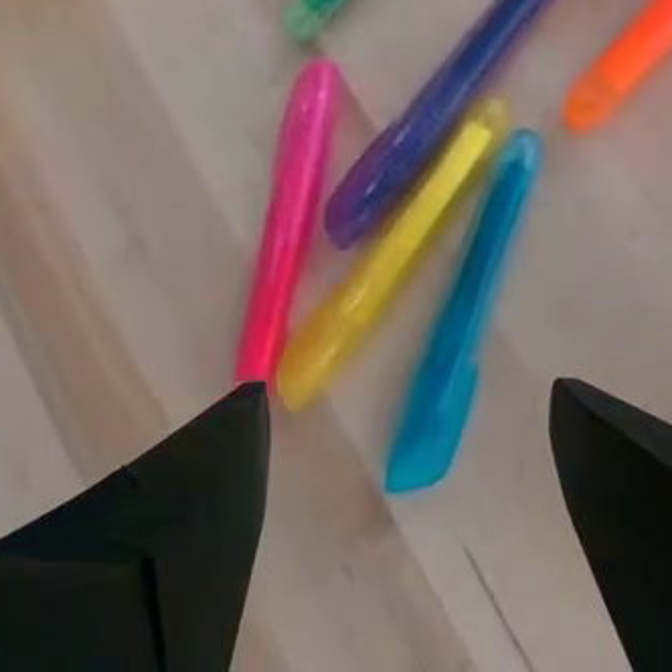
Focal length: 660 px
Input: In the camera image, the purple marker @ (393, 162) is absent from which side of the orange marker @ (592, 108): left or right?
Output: right
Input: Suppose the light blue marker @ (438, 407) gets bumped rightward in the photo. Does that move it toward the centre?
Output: no
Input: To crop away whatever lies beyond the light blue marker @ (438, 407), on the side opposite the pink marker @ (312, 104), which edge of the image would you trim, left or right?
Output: right
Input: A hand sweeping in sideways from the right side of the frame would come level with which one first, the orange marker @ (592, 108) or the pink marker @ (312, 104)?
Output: the orange marker
